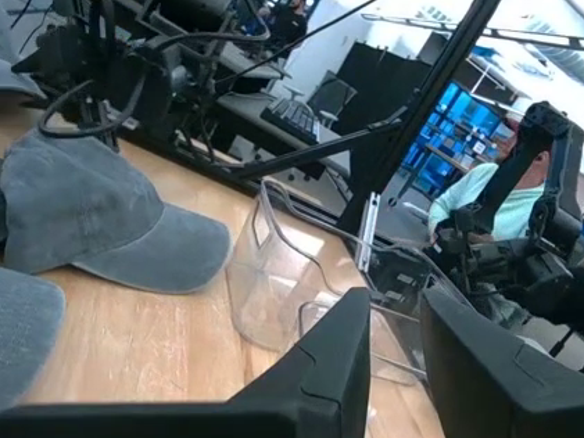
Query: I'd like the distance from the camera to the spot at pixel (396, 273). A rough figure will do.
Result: Roughly 67 centimetres.
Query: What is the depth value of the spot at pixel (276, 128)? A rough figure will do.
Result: Roughly 110 centimetres.
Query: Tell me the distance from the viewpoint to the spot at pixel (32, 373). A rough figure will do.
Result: Roughly 25 centimetres.
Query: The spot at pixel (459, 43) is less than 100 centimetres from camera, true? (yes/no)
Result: Yes.
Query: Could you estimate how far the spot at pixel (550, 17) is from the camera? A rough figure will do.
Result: Roughly 395 centimetres.
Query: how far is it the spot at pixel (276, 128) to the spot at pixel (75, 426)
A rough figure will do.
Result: Roughly 108 centimetres.
